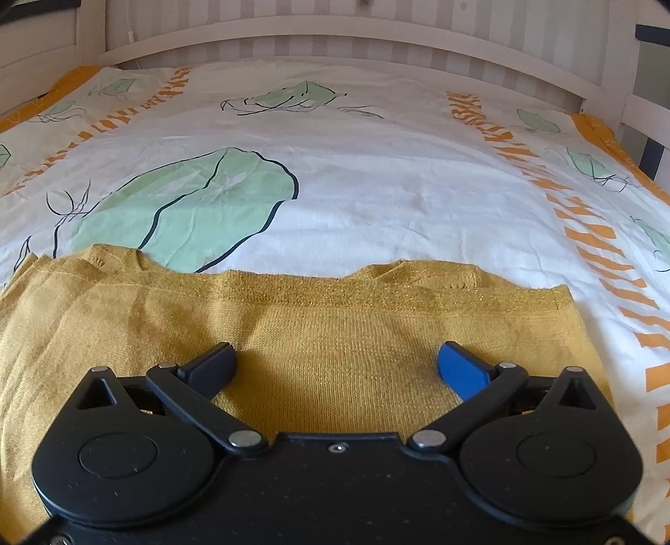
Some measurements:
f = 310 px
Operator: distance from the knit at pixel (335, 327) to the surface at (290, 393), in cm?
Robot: 3.8 centimetres
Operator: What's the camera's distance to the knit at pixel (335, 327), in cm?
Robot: 14.2 centimetres
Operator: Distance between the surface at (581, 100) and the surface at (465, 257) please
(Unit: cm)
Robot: 102.3 centimetres
